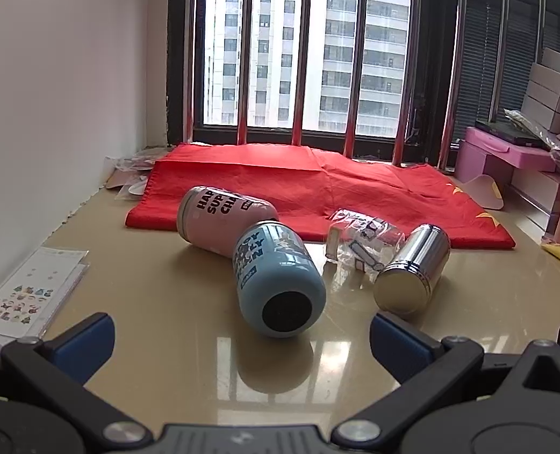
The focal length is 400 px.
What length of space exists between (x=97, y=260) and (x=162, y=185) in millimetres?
226

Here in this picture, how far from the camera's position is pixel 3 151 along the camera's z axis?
0.381 meters

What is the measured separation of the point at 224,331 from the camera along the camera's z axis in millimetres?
380

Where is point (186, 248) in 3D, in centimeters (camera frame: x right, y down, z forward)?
(-12.4, 2.8, 52.4)

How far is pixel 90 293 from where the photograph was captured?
406mm

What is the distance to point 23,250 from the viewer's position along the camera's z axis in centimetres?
44.6

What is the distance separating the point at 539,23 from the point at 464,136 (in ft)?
1.314

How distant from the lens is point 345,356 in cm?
36.0

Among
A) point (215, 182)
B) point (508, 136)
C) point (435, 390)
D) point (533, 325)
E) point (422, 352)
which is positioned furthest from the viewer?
point (508, 136)

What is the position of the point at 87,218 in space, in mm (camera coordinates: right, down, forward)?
(-300, -12, 579)

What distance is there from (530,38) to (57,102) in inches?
44.18

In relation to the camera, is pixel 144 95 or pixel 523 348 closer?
pixel 523 348

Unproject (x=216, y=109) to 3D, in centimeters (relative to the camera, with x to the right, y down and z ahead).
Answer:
(-16.1, -30.2, 99.5)

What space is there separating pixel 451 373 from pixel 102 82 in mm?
749

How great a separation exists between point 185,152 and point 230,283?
0.438m

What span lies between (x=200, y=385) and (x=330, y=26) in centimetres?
81.9

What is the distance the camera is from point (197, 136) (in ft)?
3.248

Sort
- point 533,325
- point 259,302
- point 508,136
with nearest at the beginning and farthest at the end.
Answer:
point 259,302
point 533,325
point 508,136

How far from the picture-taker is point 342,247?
49.4cm

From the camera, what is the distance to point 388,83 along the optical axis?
91.8 cm

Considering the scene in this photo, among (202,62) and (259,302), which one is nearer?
(259,302)

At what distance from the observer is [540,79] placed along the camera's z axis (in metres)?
0.798
